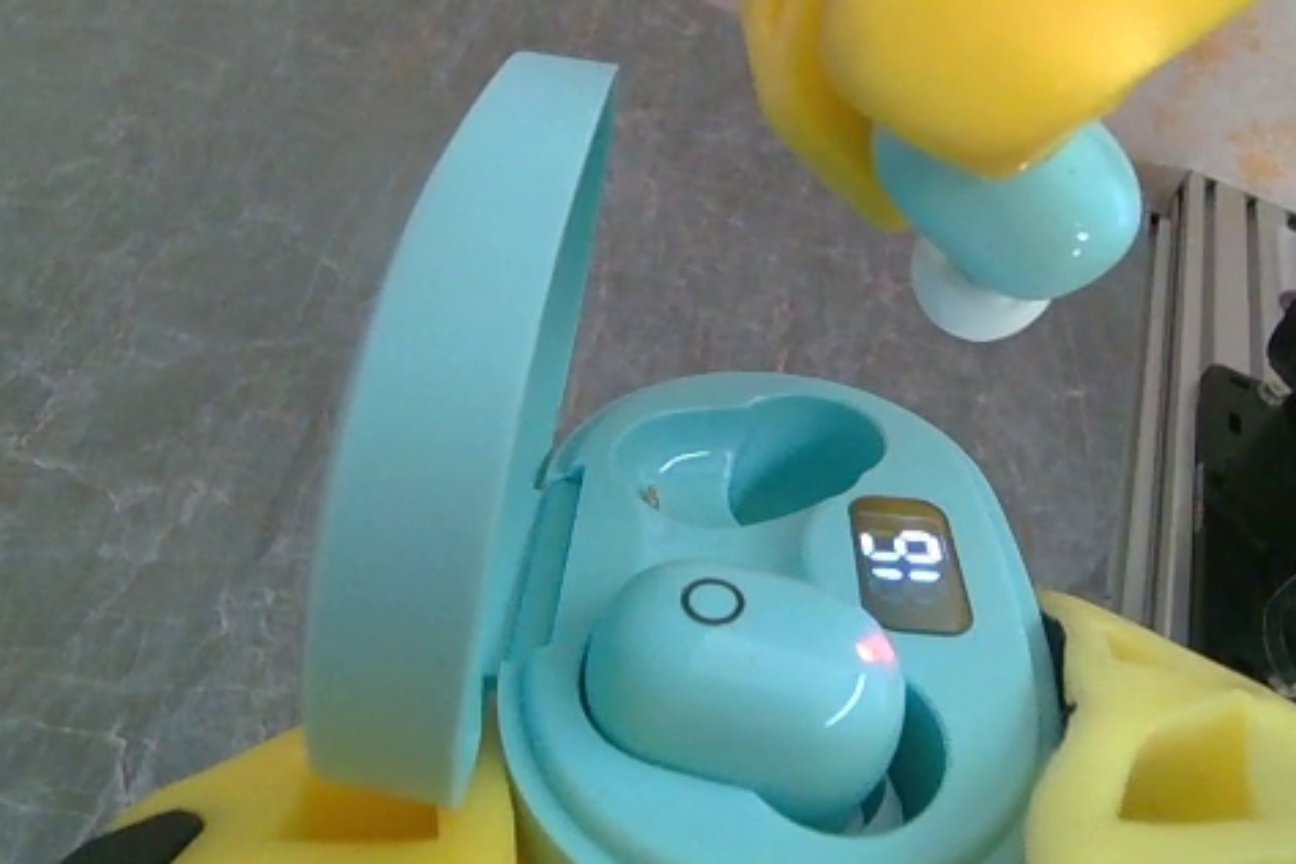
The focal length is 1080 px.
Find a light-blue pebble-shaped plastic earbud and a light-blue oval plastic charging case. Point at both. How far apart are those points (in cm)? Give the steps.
Light-blue pebble-shaped plastic earbud: pixel (742, 676), depth ~ 6.5 cm
Light-blue oval plastic charging case: pixel (479, 545), depth ~ 5.7 cm
Offset in the image plane ~ 1.7 cm
Depth offset = 6.5 - 5.7 = 0.8 cm
Total distance = sqrt(offset in the image plane**2 + depth offset**2) = sqrt(1.7**2 + 0.8**2) = 1.9 cm
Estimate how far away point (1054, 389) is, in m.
0.535
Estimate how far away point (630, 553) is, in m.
0.081
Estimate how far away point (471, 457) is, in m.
0.056
